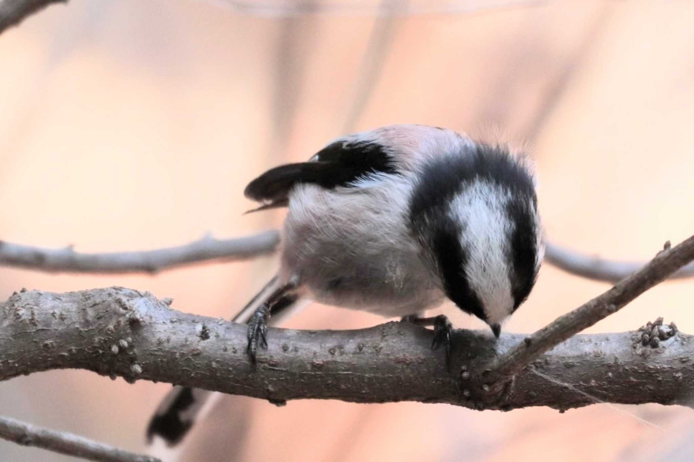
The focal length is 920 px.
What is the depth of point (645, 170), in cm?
25.2
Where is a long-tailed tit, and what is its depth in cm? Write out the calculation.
Position in the image: (395, 235)
Endpoints: (148, 429), (531, 180)
Apparent size = √((531 − 148)² + (429 − 180)²) = 457 px
True size ≈ 8.8 cm
Distance = focal length × true size / apparent size = 920 × 8.8 / 457 = 17.7 cm
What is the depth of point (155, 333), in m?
0.160
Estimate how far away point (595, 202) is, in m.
0.259
